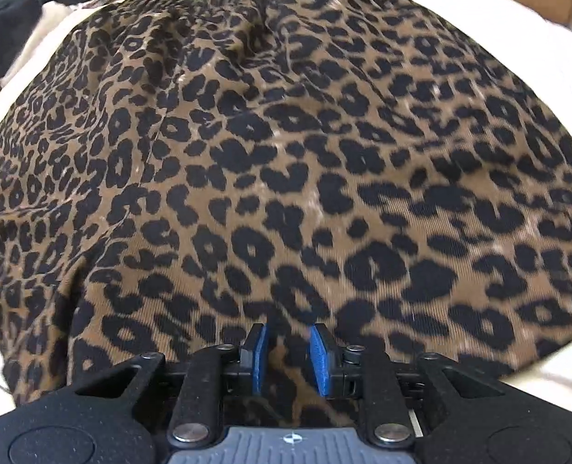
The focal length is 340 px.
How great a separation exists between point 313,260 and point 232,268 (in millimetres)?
42

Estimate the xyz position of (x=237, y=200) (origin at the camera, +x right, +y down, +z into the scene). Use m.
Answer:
(-0.027, -0.018, 0.188)

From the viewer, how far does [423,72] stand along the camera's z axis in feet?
0.712

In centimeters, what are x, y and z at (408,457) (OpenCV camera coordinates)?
(2.1, 3.8, 4.7)

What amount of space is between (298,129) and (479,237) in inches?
4.84

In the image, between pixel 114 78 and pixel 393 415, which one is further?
pixel 114 78

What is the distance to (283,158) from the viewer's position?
195mm

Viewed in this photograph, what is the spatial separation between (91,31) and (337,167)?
320 millimetres

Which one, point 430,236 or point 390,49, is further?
point 390,49

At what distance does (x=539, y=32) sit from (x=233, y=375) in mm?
381

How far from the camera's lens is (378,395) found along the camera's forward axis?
68 millimetres

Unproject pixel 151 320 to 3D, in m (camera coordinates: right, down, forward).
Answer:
(-0.066, 0.042, 0.154)

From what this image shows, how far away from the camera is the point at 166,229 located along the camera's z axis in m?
0.187

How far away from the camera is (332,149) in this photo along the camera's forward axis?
7.67 inches

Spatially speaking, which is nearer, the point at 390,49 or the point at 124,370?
the point at 124,370

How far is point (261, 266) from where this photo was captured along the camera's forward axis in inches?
6.73

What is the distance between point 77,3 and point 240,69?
0.450 meters

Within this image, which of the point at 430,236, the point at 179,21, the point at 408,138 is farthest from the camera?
the point at 179,21

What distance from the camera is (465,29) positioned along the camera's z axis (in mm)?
239

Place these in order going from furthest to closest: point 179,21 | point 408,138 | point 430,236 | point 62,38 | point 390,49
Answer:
point 62,38, point 179,21, point 390,49, point 408,138, point 430,236

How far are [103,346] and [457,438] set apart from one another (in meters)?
0.149

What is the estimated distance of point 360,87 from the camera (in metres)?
0.214

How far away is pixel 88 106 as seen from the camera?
258 mm
